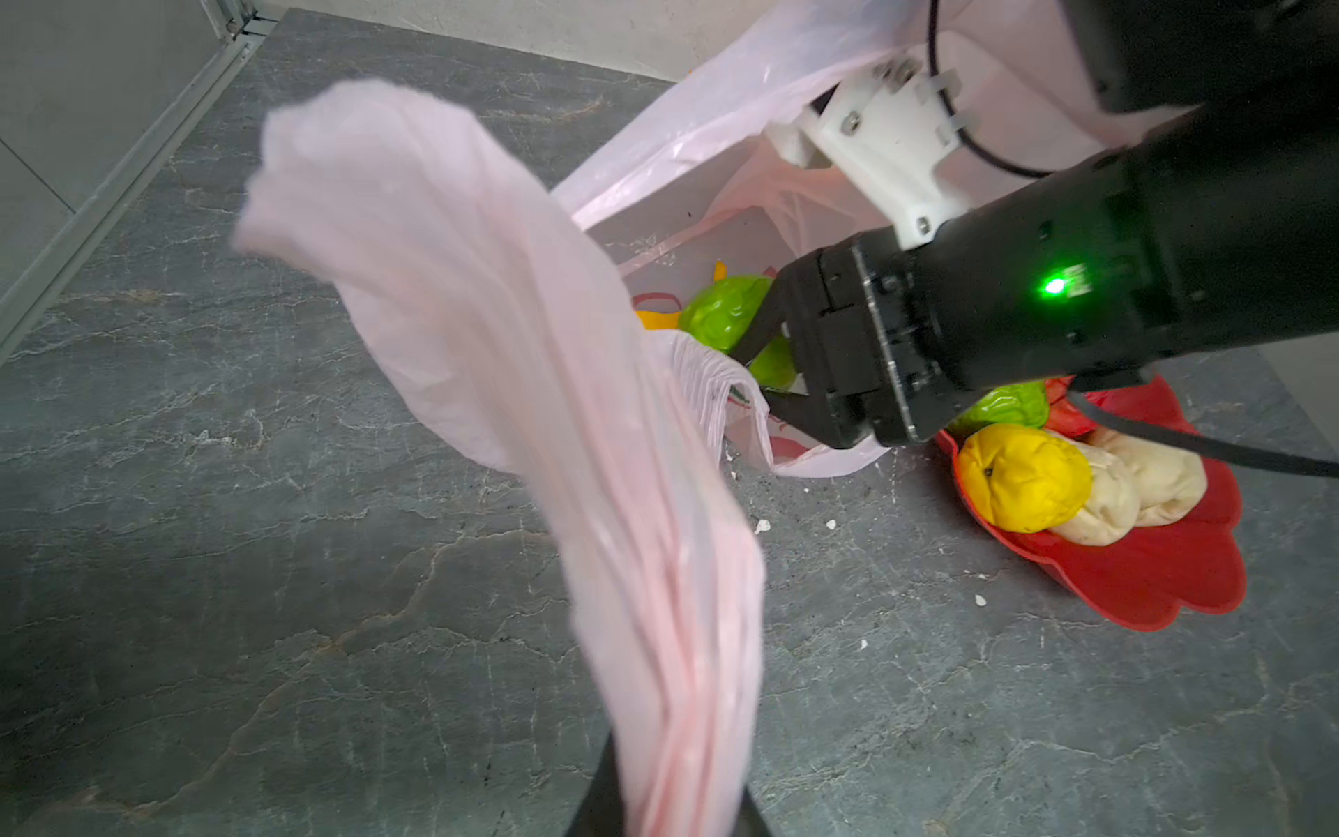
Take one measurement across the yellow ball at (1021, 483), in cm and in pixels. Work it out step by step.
Real span ≈ 6.3 cm
Edge pixels: (1011, 531), (1034, 429)
Span in the image = √((1034 - 1011)² + (531 - 429)²) = 105 px
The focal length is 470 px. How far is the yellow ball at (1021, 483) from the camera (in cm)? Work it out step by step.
Depth = focal length · real span / span in the image = 470 · 6.3 / 105 = 28.2 cm
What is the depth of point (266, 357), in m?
0.32
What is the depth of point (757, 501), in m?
0.33
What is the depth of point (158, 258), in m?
0.34
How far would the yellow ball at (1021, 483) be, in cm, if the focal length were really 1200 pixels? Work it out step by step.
Depth = focal length · real span / span in the image = 1200 · 6.3 / 105 = 72.0 cm
